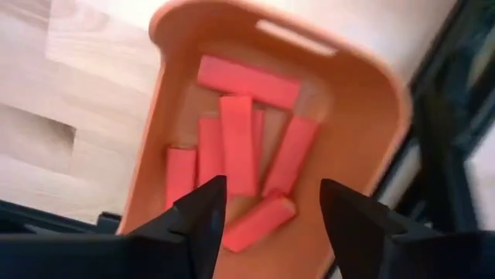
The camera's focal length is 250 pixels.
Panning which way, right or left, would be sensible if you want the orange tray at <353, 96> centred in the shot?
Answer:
right
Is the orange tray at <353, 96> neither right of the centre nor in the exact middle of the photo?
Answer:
no
